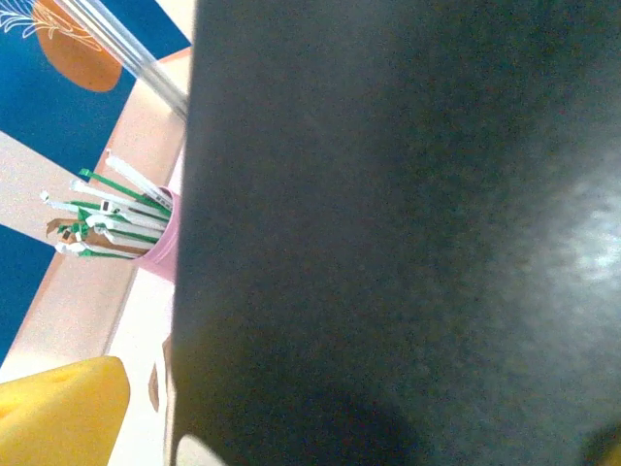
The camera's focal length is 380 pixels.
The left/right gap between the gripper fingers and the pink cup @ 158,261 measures 18.8 cm to the left.
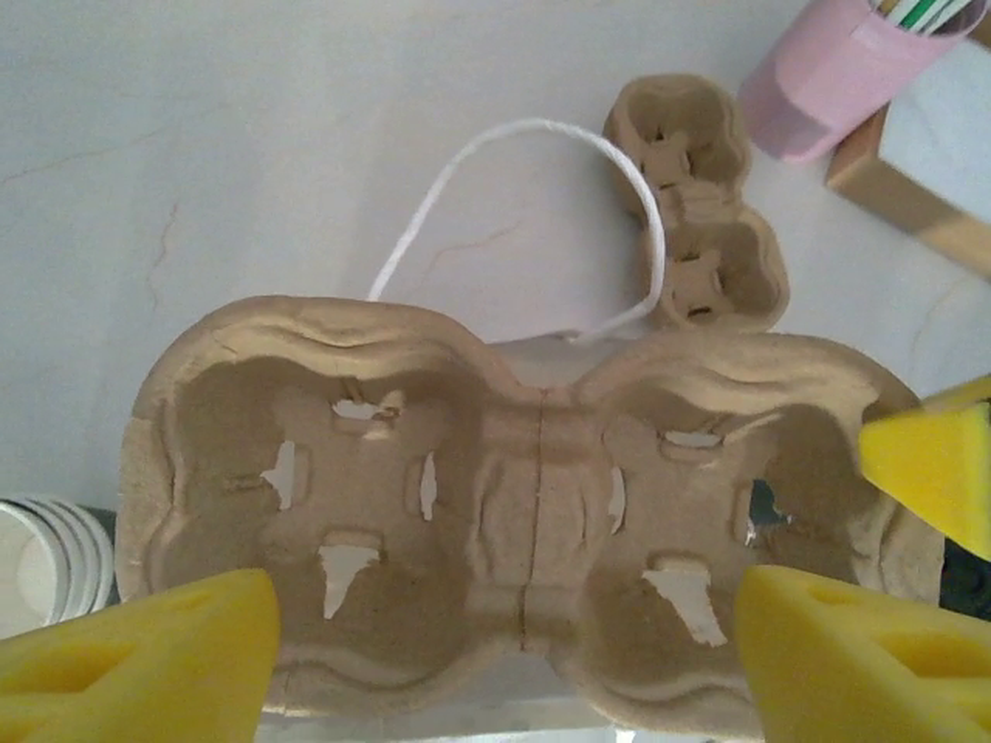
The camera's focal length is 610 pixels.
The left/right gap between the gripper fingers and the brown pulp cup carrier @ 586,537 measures 2.0 cm to the right.
